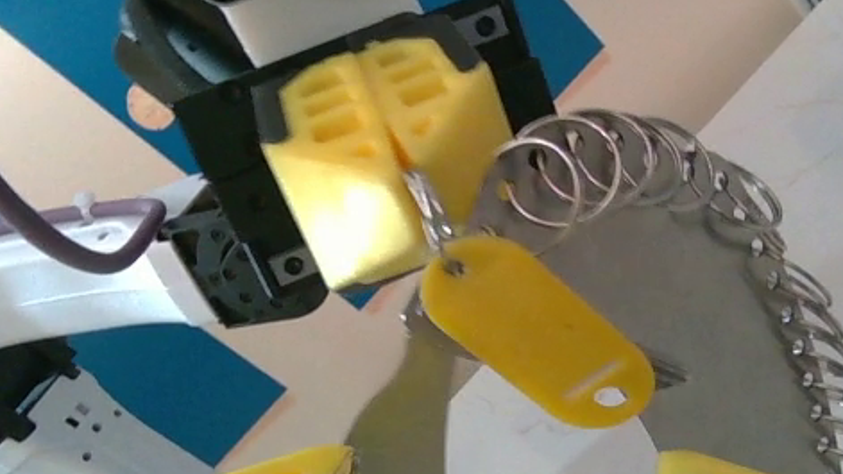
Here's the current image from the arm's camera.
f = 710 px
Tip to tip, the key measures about 1.8 inches.
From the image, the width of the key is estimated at 0.8 inches.
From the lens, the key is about 4.8 inches away.
